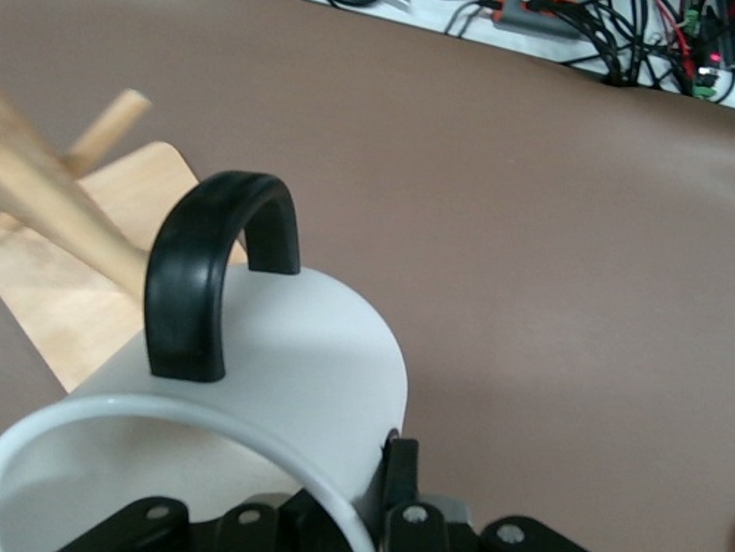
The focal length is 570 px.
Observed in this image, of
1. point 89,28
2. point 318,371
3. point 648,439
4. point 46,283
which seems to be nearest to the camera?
point 318,371

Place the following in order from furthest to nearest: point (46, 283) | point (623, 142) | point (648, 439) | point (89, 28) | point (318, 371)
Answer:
point (623, 142) → point (648, 439) → point (89, 28) → point (46, 283) → point (318, 371)

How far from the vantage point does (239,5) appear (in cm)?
50.2

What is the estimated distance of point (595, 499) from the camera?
0.517 m

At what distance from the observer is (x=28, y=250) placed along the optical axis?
0.436m

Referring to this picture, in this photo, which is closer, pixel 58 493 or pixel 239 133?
pixel 58 493

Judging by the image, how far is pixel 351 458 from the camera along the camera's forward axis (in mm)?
129

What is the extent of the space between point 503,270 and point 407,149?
0.467 ft

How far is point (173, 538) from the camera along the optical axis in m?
0.109

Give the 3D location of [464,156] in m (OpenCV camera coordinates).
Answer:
(0.092, -0.112, 0.532)

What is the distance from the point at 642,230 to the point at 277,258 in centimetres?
50.4

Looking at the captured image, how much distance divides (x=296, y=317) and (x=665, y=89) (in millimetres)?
605

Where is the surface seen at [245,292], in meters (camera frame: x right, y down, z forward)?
(-0.034, 0.004, 0.162)

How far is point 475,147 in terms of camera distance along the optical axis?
53.6 cm

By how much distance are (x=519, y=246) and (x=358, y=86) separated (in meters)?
0.210

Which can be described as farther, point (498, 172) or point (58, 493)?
point (498, 172)

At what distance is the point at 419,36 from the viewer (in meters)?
0.537

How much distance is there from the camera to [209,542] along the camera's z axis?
0.110 meters

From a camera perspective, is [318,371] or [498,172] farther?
[498,172]

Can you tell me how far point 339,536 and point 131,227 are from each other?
392mm

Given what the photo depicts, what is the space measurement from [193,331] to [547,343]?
18.10 inches

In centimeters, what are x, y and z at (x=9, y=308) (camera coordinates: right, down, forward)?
(-25.7, 2.3, 43.0)

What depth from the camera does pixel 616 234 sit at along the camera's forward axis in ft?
1.832
